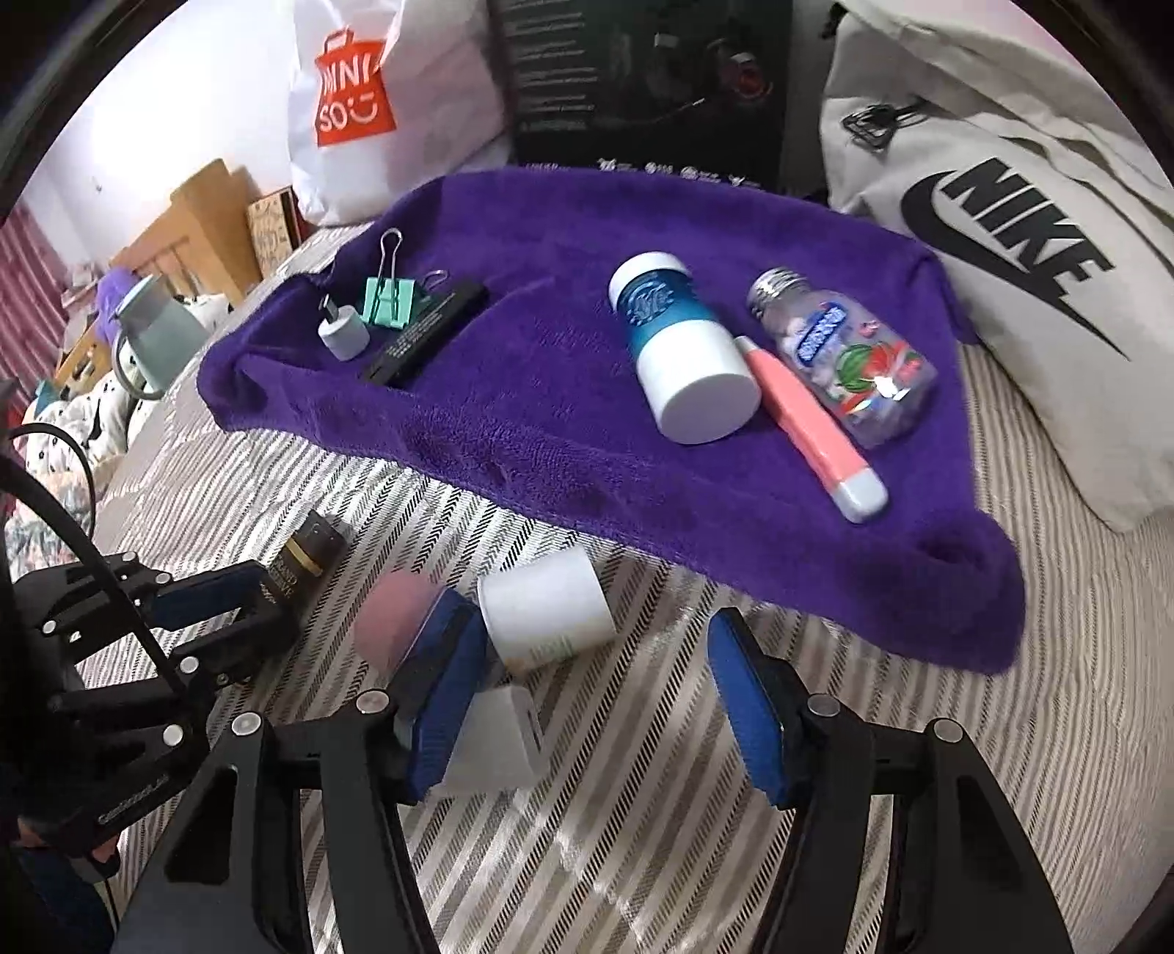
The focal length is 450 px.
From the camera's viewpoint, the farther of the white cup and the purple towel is the purple towel.
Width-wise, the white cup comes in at 31 mm.
